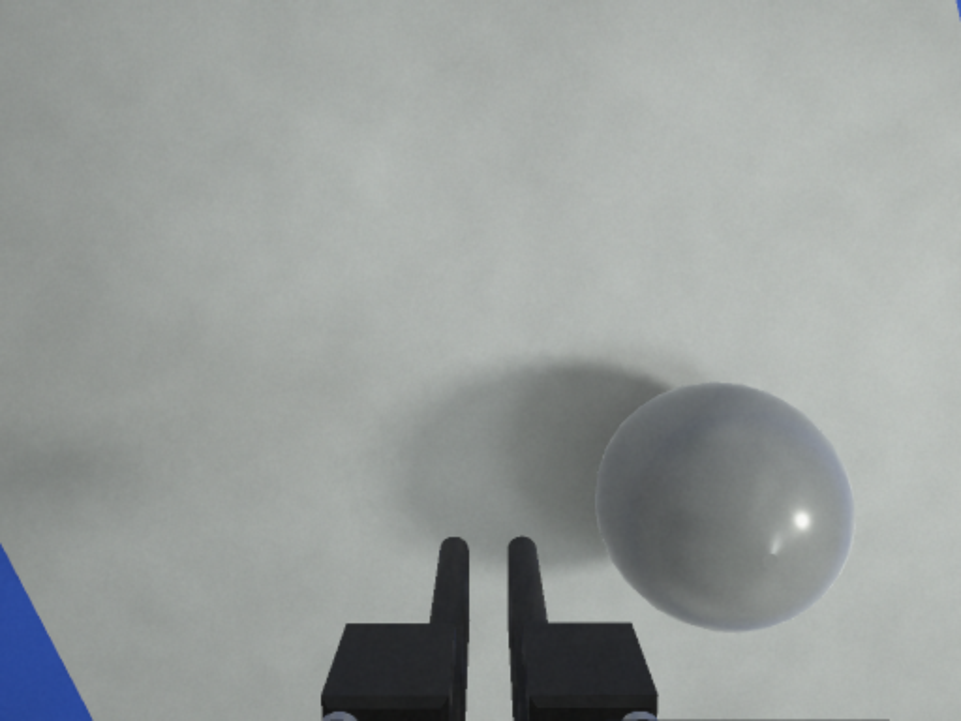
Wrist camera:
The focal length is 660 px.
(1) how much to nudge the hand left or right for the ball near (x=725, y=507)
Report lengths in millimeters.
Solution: right 54
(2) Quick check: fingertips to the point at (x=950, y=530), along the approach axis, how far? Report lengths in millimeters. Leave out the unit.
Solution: 83
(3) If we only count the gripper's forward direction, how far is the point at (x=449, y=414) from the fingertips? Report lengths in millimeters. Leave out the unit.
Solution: 82
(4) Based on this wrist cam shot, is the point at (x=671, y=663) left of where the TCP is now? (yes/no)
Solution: no
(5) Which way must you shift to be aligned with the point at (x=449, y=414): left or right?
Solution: left
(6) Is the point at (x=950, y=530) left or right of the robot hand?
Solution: right
